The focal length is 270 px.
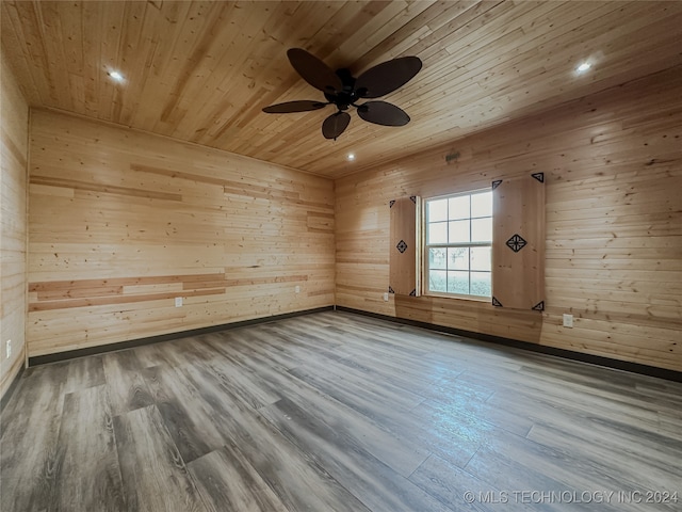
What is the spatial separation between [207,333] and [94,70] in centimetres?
330

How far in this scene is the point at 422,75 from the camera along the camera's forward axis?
8.22 feet

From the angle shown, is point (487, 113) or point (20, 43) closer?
point (20, 43)

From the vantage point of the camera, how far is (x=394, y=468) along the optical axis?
4.97 ft

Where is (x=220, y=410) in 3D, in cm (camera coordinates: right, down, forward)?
(-94, 120, 209)

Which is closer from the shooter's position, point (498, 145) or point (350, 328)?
point (498, 145)

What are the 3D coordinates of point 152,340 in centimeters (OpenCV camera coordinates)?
(-256, 115, 364)

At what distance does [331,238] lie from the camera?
232 inches

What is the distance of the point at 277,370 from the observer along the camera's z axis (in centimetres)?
279

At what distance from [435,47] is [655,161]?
249 cm

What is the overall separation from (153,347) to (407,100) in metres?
4.32

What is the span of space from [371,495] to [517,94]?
370 cm

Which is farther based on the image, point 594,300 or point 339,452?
point 594,300

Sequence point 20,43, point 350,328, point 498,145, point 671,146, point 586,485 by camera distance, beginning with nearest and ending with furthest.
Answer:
point 586,485, point 20,43, point 671,146, point 498,145, point 350,328

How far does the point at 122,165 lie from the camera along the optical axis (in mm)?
3479

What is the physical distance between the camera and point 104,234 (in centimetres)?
335

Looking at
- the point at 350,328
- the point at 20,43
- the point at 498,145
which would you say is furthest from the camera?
the point at 350,328

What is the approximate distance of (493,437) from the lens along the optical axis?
69.4 inches

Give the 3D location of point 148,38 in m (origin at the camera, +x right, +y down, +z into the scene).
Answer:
(-1.49, -1.67, 2.07)

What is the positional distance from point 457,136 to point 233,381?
4.16 m

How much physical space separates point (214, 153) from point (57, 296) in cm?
269

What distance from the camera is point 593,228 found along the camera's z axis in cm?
294

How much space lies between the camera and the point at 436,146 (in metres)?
4.17
